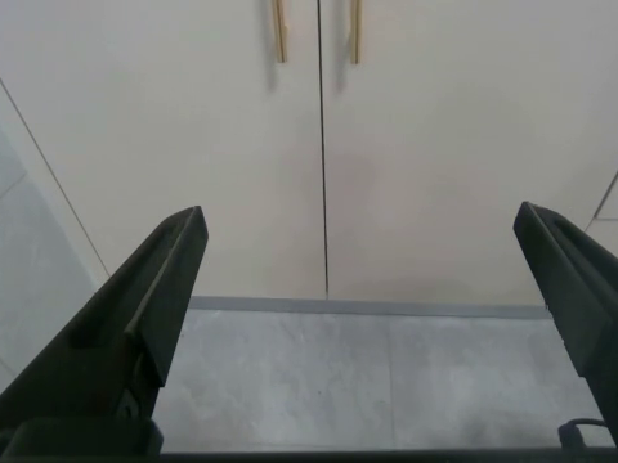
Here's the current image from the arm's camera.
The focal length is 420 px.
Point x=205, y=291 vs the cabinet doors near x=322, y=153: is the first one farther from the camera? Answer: Yes.
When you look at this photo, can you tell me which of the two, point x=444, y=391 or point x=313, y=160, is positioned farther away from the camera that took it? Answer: Point x=444, y=391 is more distant.
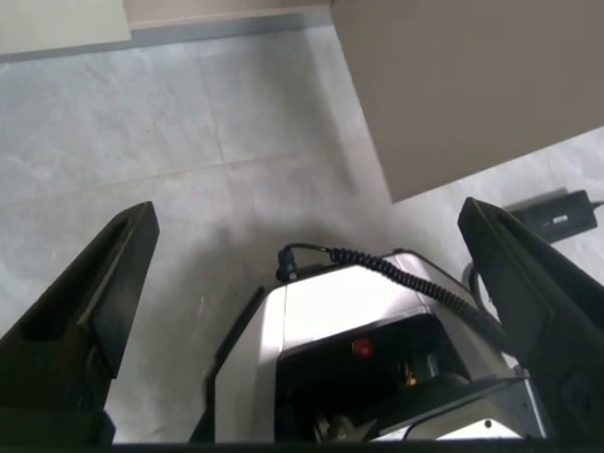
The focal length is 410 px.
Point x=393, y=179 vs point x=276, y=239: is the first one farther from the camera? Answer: No.
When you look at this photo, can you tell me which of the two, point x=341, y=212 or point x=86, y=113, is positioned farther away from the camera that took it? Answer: Point x=341, y=212 is more distant.
